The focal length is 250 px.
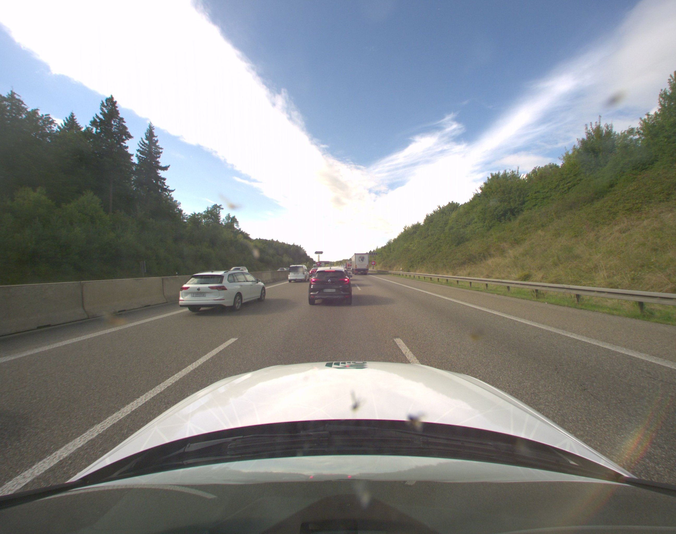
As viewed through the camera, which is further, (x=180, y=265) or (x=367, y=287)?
(x=180, y=265)

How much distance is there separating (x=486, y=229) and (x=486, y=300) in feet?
91.0

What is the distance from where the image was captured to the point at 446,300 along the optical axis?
11006 millimetres

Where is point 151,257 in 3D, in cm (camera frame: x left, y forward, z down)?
(2977, 3947, -122)

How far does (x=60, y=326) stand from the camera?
22.5ft

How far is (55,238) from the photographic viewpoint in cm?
2688

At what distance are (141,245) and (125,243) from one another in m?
4.10

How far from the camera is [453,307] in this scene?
30.5 feet

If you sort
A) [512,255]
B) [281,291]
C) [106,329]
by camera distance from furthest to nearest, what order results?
[512,255] → [281,291] → [106,329]

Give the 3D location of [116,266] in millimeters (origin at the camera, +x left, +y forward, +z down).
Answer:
(29828, 33406, 96)

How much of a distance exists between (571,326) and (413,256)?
41318 mm

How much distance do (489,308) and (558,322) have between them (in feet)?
7.62

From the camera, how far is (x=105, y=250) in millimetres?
31630

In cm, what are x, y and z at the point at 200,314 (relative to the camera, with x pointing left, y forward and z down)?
(459, 818, 157)

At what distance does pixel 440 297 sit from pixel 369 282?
42.6ft

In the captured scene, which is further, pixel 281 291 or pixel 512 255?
pixel 512 255

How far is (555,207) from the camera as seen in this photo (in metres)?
25.2

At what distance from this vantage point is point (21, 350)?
4899 mm

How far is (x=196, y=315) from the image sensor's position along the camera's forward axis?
8244 mm

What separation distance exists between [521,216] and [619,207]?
50.0 feet

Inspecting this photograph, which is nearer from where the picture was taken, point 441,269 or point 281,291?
point 281,291

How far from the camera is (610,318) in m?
6.92

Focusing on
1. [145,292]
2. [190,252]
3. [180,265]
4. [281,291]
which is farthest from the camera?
[190,252]
